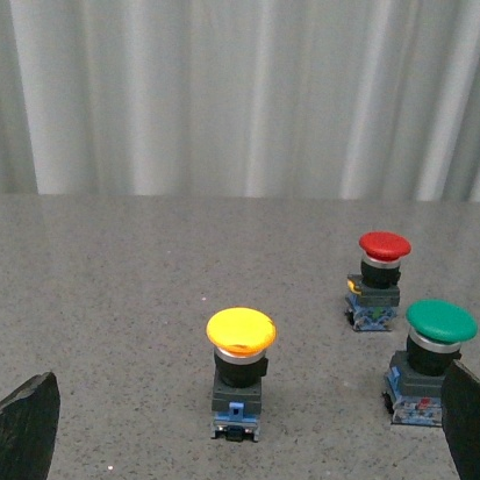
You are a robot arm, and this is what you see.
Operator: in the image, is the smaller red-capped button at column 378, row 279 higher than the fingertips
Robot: Yes.
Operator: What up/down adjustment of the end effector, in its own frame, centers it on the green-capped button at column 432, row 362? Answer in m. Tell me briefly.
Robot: It's 0.103 meters down.
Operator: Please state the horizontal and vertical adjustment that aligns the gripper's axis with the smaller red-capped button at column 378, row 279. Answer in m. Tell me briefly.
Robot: You'd move 0.132 meters right and 0.108 meters down.
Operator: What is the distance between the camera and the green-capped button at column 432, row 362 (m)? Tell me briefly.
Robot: 0.268 meters.
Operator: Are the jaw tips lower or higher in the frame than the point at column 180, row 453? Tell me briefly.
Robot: The jaw tips are higher in the frame.
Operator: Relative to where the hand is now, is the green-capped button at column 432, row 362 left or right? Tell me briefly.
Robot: My answer: right.
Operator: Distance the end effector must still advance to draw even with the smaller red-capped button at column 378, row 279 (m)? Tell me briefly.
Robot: The smaller red-capped button at column 378, row 279: 0.240 meters.
